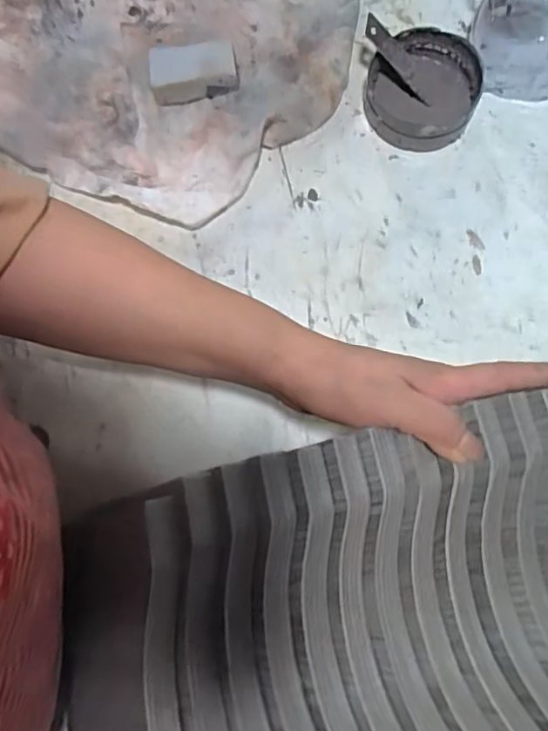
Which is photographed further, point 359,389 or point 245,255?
point 245,255

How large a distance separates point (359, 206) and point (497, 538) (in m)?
0.27

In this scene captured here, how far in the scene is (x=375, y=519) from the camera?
31.1cm

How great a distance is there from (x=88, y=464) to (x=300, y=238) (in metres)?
0.23

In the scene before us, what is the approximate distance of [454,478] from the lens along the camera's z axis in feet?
1.01

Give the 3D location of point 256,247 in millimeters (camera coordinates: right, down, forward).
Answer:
(-13, -96, 474)

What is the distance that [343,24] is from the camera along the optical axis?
0.49 meters

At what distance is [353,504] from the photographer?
1.016 ft

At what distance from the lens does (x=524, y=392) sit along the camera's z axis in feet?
1.04

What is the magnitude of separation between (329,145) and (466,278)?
0.16 metres

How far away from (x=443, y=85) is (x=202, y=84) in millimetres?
209

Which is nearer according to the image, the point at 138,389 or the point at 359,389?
the point at 359,389

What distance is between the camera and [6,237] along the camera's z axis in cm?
31.9

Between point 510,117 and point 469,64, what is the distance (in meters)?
0.06

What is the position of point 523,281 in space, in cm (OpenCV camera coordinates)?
(19.8, -6.7, 46.0)

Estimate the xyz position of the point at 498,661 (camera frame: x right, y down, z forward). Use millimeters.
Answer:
(111, 142, 310)

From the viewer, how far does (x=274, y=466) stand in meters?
0.32

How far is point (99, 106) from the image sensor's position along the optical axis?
49.4 cm

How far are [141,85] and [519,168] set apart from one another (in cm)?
32.2

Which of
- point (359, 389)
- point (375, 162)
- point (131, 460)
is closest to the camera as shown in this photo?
point (359, 389)

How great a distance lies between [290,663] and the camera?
12.29 inches

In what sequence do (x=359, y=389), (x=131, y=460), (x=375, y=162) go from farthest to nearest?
1. (x=375, y=162)
2. (x=131, y=460)
3. (x=359, y=389)
